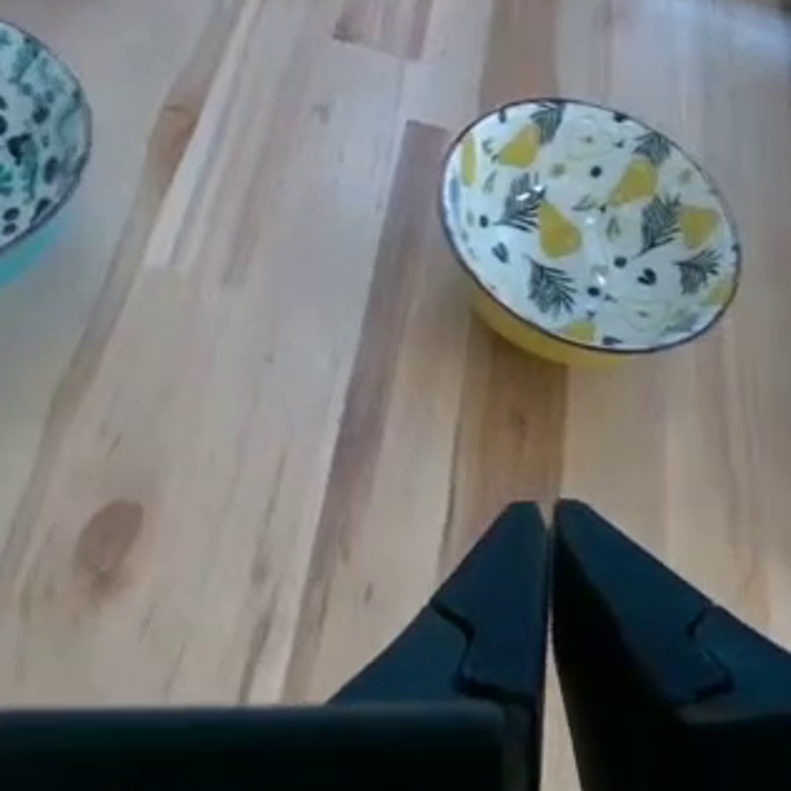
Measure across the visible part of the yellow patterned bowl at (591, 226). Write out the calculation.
Physical span ≈ 10.4 cm
Edges: (472, 278), (706, 175)
Apparent span = √((706 − 472)² + (278 − 175)²) = 256 px
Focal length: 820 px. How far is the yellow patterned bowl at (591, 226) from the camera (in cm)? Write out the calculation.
Depth = focal length × physical span / apparent span = 820 × 10.4 / 256 = 33.3 cm
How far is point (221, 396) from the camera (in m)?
0.300
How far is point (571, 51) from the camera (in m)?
0.432
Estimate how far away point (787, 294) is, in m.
0.391
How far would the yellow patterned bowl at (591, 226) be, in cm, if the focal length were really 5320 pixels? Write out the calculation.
Depth = focal length × physical span / apparent span = 5320 × 10.4 / 256 = 216.1 cm
